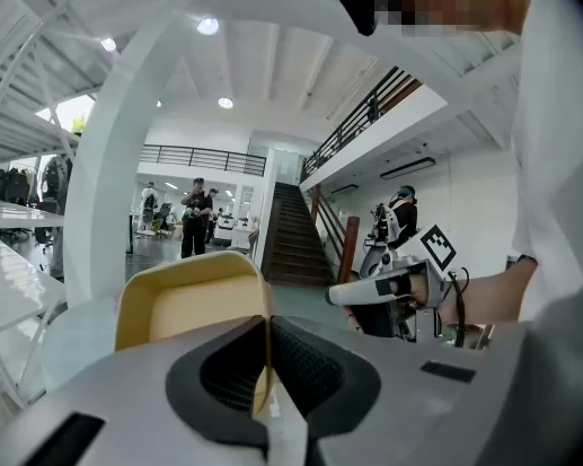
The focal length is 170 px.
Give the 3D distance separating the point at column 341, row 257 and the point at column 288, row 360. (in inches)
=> 120.9 in
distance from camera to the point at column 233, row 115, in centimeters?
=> 539.5 cm
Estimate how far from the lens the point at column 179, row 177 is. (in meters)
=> 5.258 m
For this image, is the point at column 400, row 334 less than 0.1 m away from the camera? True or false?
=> false
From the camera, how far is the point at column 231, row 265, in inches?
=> 5.6 in
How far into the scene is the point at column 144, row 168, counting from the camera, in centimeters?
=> 480.3 cm
